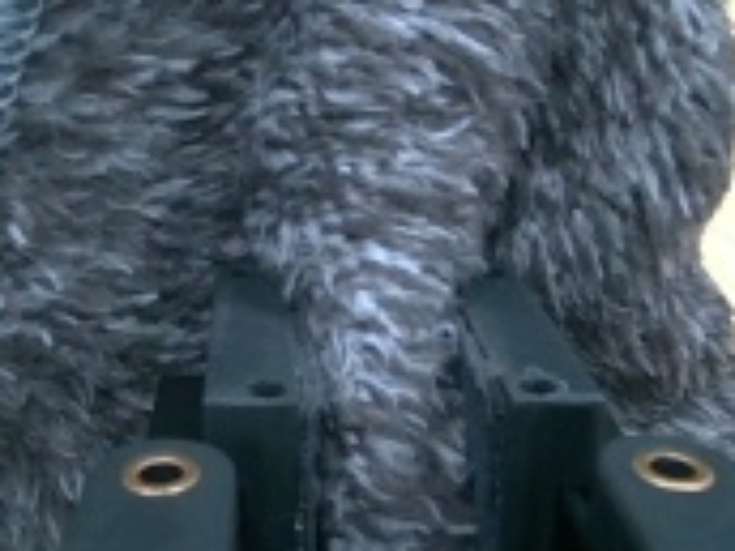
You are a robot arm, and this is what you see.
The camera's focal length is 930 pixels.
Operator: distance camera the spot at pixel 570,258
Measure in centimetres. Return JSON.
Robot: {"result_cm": 9.6}
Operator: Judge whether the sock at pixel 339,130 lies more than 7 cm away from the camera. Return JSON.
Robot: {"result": true}
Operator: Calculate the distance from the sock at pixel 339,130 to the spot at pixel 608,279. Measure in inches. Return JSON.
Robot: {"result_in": 1.2}
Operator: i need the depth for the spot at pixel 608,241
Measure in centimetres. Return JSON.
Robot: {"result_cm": 9.5}
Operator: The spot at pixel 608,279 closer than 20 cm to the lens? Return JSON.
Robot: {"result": true}
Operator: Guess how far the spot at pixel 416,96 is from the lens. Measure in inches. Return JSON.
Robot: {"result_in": 3.4}
